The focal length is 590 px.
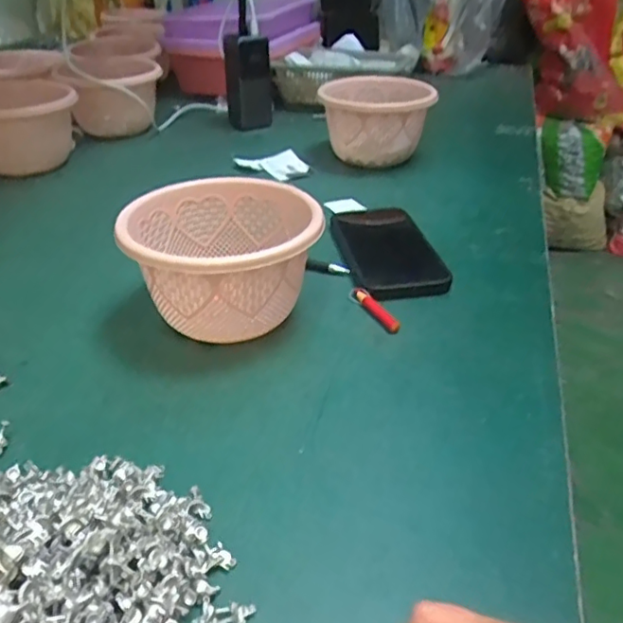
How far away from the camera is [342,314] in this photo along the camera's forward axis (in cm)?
48.1

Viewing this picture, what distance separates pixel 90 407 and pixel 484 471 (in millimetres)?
251

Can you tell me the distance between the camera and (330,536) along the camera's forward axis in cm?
30.6

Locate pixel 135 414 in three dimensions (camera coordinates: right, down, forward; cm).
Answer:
(-11.3, 6.6, 38.1)

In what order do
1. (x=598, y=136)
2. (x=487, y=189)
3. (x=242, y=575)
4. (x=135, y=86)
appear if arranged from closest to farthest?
1. (x=242, y=575)
2. (x=487, y=189)
3. (x=135, y=86)
4. (x=598, y=136)

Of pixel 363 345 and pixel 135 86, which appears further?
pixel 135 86

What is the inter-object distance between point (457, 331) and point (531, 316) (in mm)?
63

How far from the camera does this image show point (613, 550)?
1112 millimetres

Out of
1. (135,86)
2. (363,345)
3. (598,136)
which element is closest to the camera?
(363,345)

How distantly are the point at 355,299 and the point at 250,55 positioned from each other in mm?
449

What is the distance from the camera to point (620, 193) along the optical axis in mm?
2226

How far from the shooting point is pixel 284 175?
2.299 feet

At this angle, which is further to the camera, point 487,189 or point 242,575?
point 487,189

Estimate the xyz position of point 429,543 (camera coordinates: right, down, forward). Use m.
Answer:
(0.061, 0.120, 0.305)

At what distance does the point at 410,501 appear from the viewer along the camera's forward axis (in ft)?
1.071

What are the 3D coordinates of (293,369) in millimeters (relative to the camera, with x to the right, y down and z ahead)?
(-13, 41, 418)

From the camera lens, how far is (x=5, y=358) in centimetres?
42.4

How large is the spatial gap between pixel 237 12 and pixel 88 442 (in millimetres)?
625

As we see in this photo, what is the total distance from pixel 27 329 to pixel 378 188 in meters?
0.388

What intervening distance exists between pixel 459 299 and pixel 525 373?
0.325ft

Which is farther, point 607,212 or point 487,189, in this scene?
point 607,212

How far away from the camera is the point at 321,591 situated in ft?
0.924

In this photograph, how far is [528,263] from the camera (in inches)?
21.22
